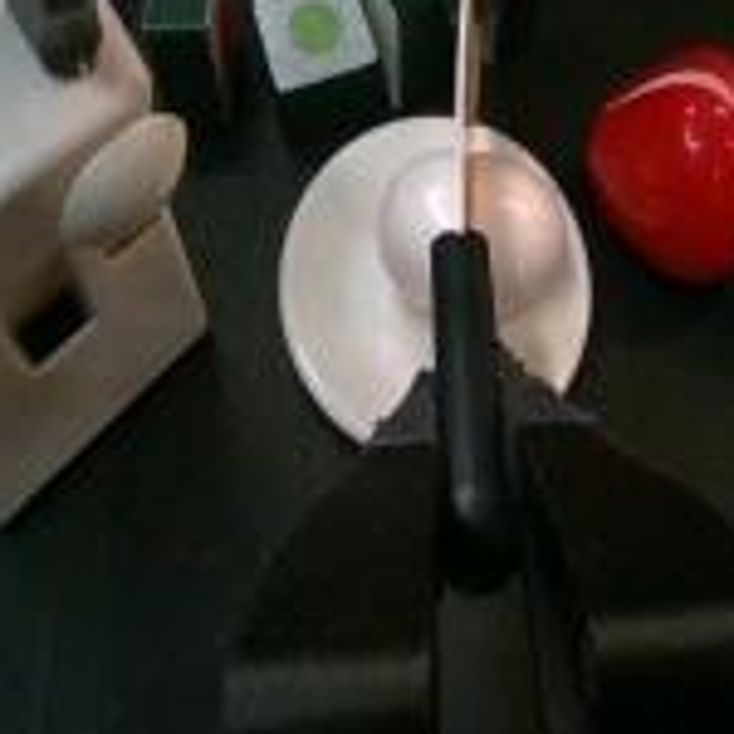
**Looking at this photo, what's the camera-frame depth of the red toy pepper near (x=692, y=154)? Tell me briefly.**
9.5 inches.

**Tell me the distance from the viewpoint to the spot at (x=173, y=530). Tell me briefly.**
Maybe 9.6 inches.

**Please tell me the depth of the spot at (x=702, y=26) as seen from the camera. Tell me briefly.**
Around 12.5 inches.

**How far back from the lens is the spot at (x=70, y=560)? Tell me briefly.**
Approximately 9.5 inches.

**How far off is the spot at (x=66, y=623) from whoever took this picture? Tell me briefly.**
Depth: 9.3 inches.

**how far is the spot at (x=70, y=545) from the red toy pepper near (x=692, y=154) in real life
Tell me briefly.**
About 8.5 inches apart.

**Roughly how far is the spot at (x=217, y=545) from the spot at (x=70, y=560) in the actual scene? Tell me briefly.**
Somewhere around 1.7 inches.

